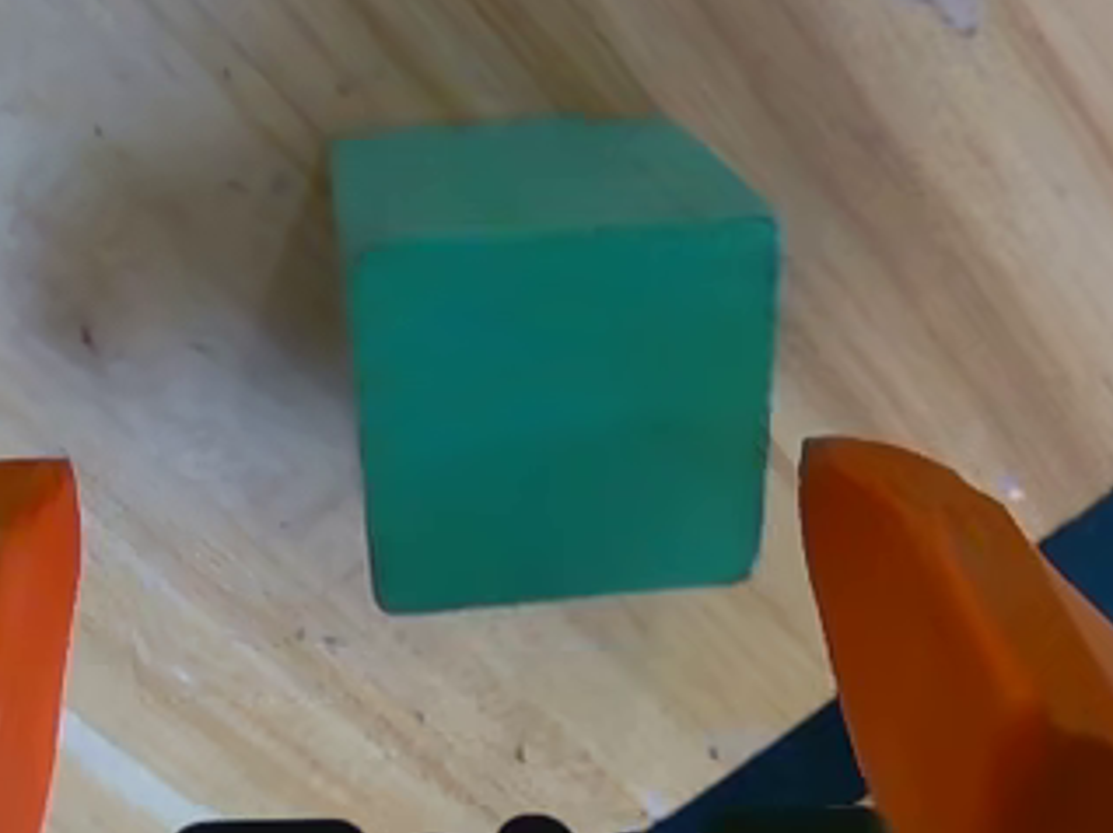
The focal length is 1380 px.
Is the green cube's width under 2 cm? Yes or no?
no

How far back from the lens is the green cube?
about 12.8 cm

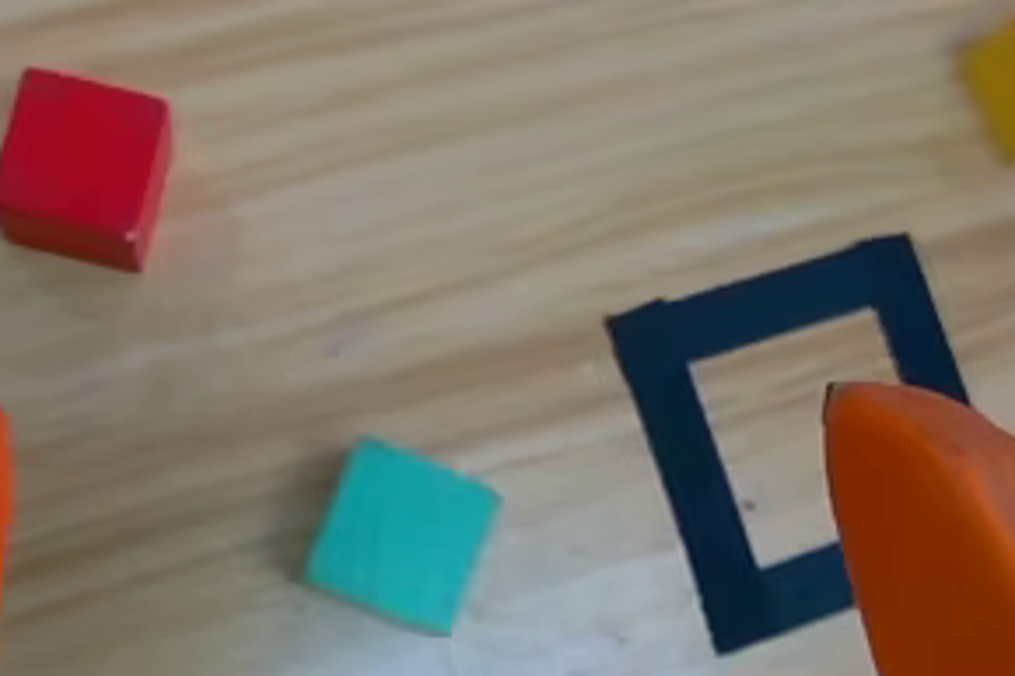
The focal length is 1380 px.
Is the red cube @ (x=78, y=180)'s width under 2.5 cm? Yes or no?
no

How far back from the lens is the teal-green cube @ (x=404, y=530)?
about 35.3 cm

